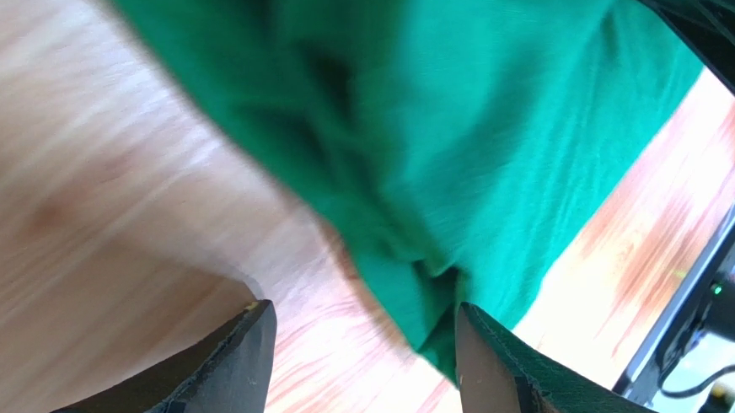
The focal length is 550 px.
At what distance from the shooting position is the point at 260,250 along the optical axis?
14.3 cm

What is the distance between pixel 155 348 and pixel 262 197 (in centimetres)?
4.5

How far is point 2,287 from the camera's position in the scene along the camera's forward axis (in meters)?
0.101

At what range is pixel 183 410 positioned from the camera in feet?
0.249

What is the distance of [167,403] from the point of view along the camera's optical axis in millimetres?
76

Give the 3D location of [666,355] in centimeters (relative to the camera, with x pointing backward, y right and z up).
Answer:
(-54.0, 30.1, -15.0)

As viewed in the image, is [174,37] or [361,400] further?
[361,400]

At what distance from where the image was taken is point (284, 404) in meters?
0.170

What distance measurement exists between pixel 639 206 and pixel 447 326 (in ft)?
0.726

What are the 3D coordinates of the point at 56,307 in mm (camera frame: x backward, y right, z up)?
(-109, -63, -21)

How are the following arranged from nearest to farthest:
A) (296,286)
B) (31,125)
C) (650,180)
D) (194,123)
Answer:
(31,125) < (194,123) < (296,286) < (650,180)

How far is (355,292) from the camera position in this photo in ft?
0.580

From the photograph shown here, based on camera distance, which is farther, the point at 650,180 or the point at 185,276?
the point at 650,180

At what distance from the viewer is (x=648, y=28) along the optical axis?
20.1 cm

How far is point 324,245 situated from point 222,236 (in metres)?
0.035

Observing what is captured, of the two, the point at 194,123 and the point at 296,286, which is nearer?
the point at 194,123

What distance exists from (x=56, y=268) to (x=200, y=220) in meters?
0.032

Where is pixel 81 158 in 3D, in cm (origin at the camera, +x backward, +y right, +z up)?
(-10.4, -5.5, 0.9)

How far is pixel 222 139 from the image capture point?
125 mm

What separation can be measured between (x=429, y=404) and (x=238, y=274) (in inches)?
5.39

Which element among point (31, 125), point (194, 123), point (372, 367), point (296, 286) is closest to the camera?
point (31, 125)

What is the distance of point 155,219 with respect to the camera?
0.119m

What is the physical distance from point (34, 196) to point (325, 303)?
0.292 feet
